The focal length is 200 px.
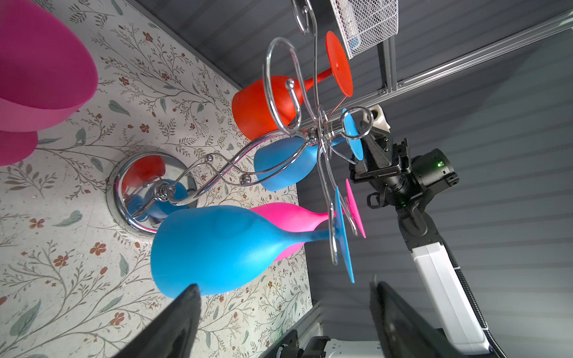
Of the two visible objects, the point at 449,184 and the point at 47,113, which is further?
the point at 449,184

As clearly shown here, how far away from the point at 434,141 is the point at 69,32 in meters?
0.893

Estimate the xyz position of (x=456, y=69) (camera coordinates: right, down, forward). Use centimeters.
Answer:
(59.9, -36.1, 70.7)

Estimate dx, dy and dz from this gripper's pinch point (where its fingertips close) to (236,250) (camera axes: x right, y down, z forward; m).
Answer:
(-0.041, 0.004, 0.067)

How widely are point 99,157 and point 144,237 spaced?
0.132 m

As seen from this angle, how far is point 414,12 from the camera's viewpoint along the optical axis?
526 mm

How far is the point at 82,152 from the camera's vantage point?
286 millimetres

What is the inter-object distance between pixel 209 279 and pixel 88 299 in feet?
0.756

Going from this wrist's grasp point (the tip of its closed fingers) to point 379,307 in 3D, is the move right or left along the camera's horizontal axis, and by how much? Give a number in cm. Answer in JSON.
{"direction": "right", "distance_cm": 4.1}

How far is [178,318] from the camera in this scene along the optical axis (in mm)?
75

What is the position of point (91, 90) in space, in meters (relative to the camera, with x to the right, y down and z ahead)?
(-0.174, -0.074, 0.179)

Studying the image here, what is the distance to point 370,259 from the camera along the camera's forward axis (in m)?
0.751

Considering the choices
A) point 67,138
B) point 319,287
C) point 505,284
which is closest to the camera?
point 67,138

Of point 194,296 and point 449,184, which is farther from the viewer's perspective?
point 449,184

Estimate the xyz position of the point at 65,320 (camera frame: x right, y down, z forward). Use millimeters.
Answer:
(-265, 158, 240)

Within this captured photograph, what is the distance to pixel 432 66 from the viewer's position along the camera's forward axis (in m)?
0.726

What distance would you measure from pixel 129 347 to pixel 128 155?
360mm

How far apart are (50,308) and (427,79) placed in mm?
1064

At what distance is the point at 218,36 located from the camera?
528mm

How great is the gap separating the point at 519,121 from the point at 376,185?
0.612 m

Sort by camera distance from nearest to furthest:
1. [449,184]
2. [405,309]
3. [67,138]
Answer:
[405,309] → [67,138] → [449,184]

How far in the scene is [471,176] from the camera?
647 mm

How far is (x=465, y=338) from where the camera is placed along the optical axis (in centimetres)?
34.4

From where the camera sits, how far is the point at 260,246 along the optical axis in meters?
0.170

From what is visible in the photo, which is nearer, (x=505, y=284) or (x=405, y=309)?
(x=405, y=309)

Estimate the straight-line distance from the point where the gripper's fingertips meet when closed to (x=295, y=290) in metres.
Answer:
0.668

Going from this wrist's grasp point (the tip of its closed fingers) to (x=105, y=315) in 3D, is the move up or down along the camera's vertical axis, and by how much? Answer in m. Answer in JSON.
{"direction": "down", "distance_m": 0.123}
